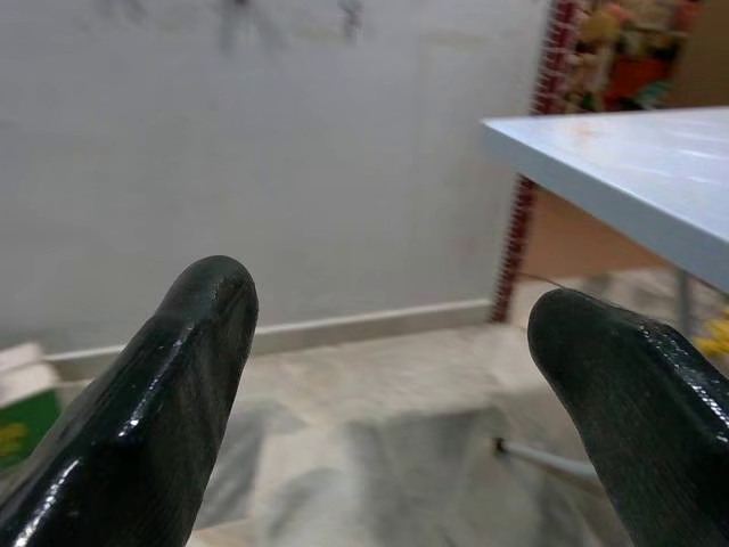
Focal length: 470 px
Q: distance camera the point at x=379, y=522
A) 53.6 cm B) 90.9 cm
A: B)
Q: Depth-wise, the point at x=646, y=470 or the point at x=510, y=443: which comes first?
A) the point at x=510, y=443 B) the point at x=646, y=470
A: B)
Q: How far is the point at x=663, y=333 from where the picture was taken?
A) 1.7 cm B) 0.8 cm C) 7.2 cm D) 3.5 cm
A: C)
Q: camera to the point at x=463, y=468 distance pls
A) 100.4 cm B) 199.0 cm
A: A)
